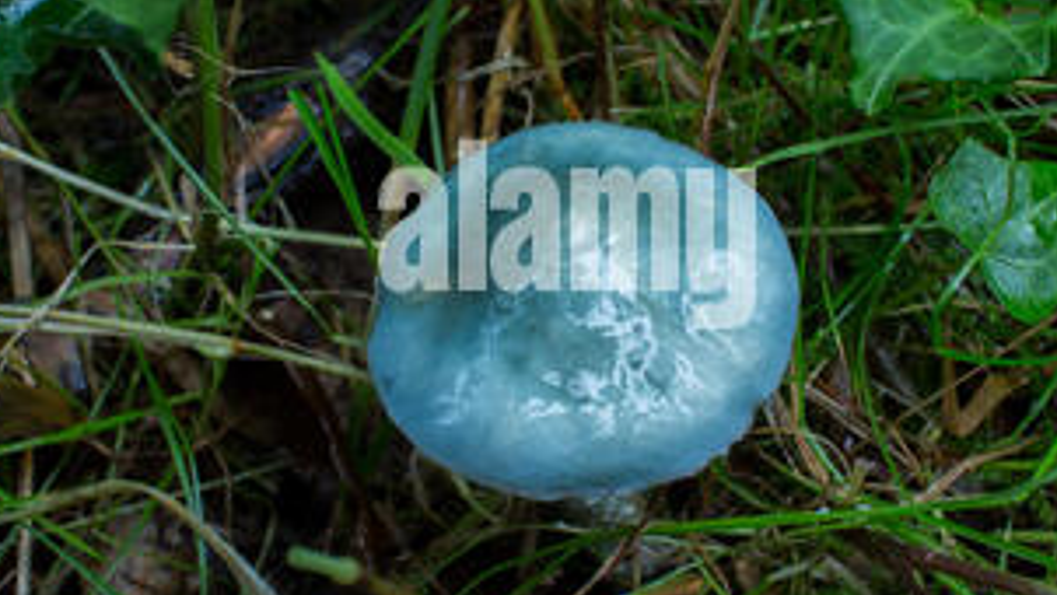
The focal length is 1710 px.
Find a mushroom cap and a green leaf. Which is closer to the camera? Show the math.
Mushroom cap: at (579, 330), depth ≈ 22.5 cm
Green leaf: at (915, 8), depth ≈ 24.9 cm
Comparison: 22.5 < 24.9
Closer to the camera: mushroom cap
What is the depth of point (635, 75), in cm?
29.5
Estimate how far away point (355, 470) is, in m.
0.273
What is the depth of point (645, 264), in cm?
22.8
